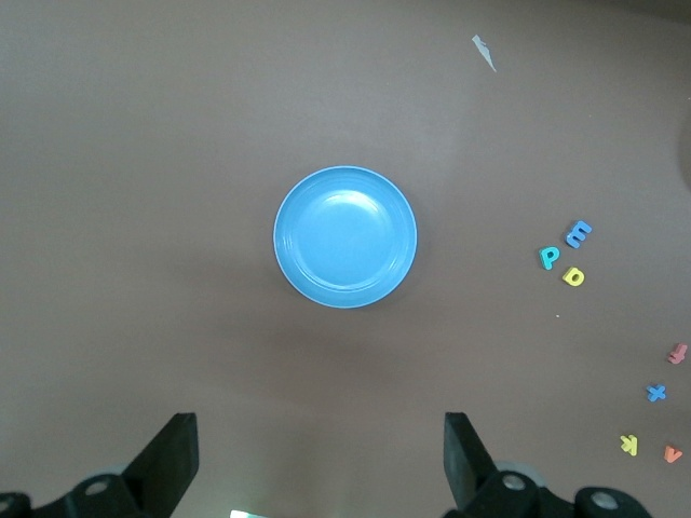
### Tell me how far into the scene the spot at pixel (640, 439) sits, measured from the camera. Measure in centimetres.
Around 66.8 cm.

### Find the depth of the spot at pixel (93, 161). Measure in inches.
Around 22.7 in.

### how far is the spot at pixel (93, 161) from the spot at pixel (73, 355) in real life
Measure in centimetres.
Around 29.3 cm.

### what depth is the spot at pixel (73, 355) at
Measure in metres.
Around 0.628 m.

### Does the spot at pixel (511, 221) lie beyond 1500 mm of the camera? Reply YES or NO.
NO.

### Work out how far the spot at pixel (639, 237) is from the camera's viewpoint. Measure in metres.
Around 0.609 m.

